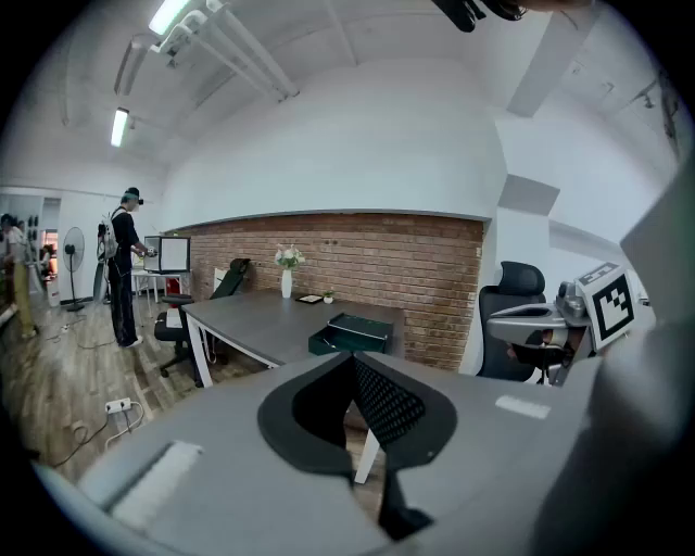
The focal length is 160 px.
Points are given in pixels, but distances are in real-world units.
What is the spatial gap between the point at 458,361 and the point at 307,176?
178.2 centimetres

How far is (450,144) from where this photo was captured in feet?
2.604

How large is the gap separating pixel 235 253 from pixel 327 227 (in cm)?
114.9

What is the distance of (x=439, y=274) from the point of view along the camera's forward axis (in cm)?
102.3

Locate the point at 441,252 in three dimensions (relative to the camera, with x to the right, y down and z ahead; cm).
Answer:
(61.2, -15.0, 100.8)

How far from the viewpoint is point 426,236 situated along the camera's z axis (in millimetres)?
1030

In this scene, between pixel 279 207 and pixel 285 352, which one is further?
pixel 279 207

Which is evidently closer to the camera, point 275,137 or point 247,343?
point 247,343

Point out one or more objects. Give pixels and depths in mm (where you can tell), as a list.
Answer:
- box (353,330): 591 mm
- person (122,265)

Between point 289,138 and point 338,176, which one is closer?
point 338,176

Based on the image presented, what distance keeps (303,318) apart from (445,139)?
1.410 metres

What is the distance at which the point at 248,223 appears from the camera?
1.488 meters

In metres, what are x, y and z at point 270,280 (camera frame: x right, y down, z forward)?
(-0.733, 0.054, 1.442)

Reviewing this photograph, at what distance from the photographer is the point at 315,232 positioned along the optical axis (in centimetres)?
126.7

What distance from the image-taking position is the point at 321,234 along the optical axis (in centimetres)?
125.1

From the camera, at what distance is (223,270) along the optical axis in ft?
5.394

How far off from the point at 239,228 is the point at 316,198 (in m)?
1.044

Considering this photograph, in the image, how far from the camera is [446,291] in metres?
1.014
